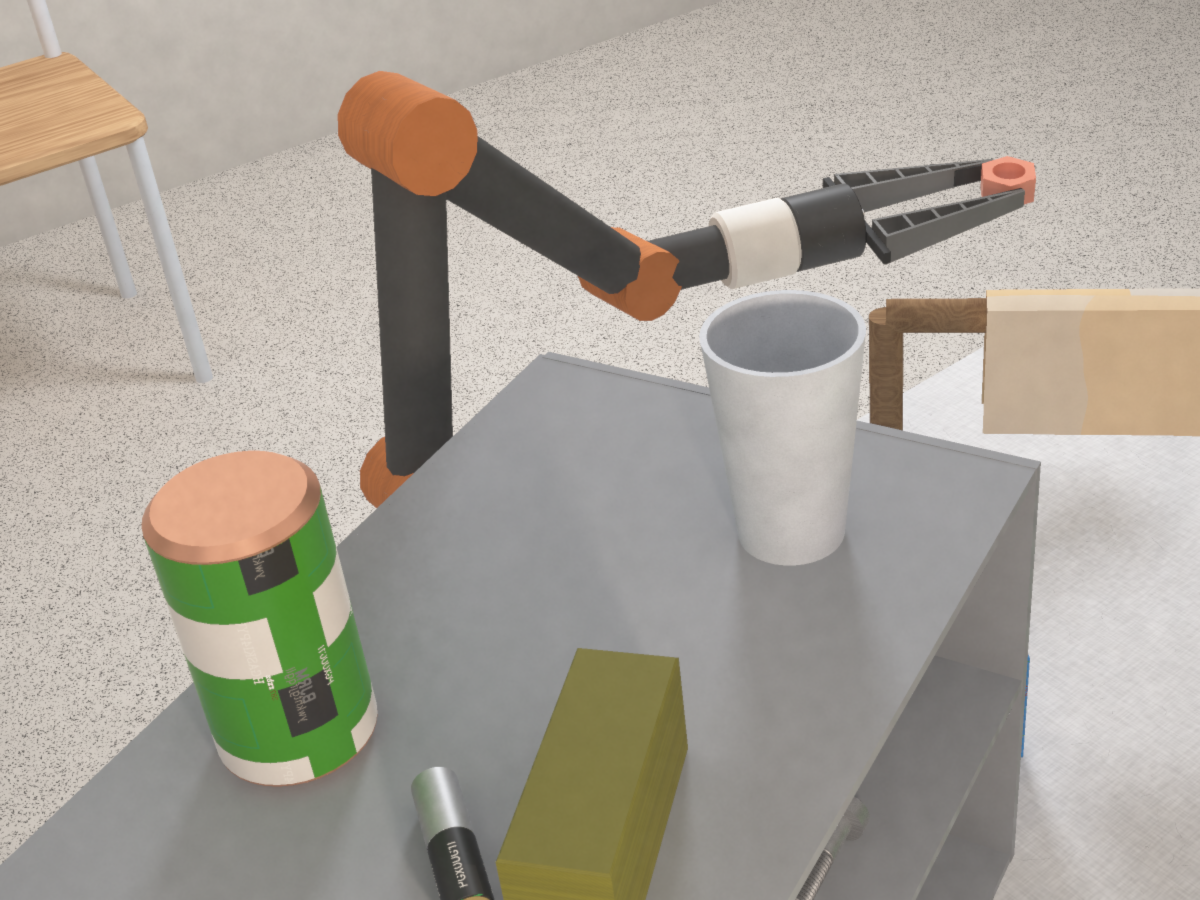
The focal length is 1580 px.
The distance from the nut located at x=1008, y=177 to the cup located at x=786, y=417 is 646 millimeters.
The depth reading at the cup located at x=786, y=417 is 648 millimeters.
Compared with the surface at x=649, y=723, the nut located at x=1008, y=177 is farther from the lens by 652 millimeters.
